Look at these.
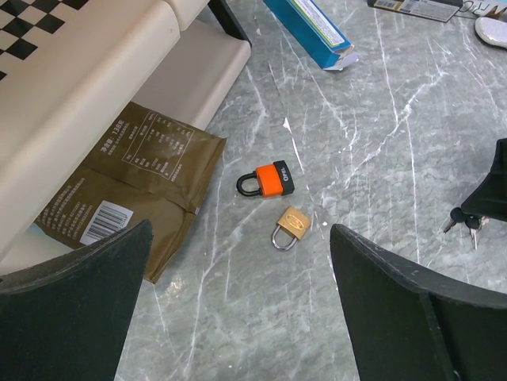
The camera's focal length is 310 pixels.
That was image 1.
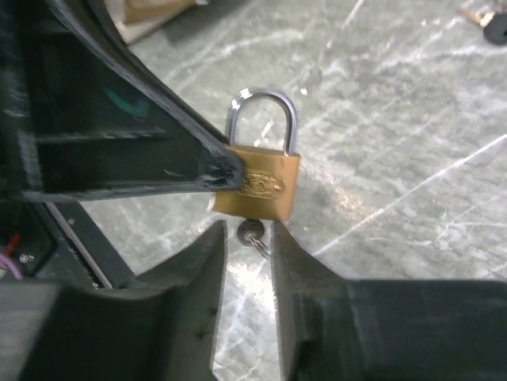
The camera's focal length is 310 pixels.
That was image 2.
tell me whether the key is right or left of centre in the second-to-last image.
right
